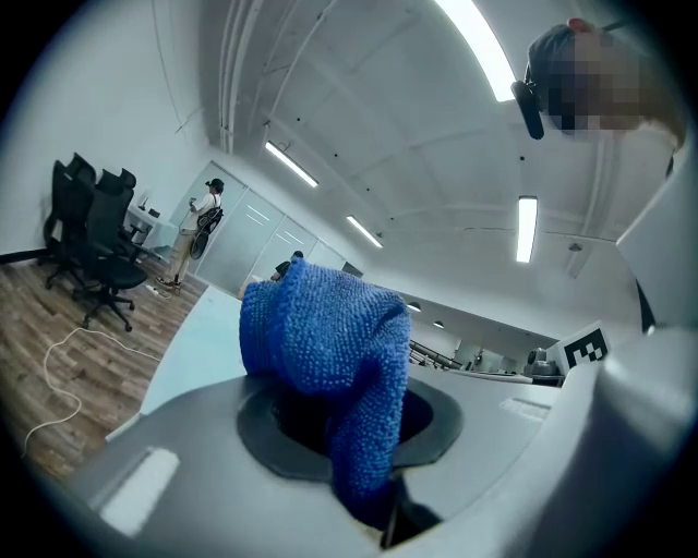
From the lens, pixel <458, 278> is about 3.56m away.
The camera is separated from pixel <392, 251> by 5.35m.
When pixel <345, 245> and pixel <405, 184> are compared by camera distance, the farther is pixel <345, 245>.
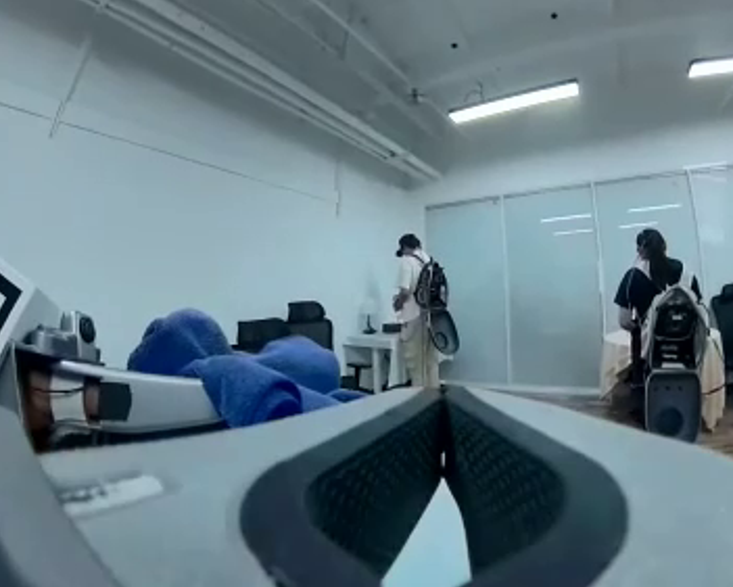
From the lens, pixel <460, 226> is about 3.77m away.
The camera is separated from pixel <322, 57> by 2.80m.
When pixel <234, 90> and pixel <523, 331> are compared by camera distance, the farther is pixel <523, 331>.
